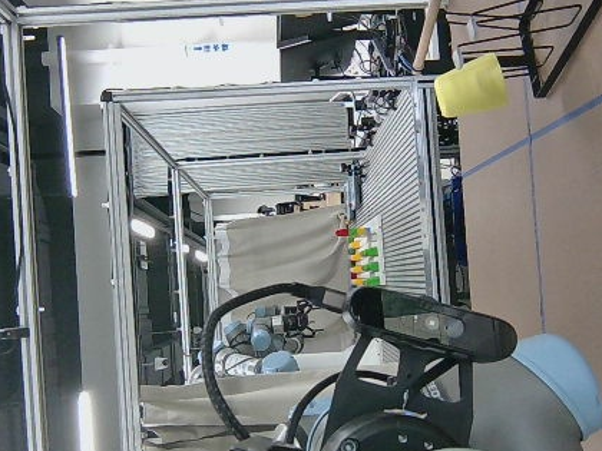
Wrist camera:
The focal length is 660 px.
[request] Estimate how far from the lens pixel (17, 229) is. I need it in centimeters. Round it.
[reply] 135 cm.
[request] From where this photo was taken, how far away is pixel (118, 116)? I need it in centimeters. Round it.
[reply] 204 cm.
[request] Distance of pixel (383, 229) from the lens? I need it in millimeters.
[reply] 2771 mm.
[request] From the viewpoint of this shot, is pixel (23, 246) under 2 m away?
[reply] Yes.
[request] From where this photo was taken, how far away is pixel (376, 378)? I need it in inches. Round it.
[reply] 13 in.
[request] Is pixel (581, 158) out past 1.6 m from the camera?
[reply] No.
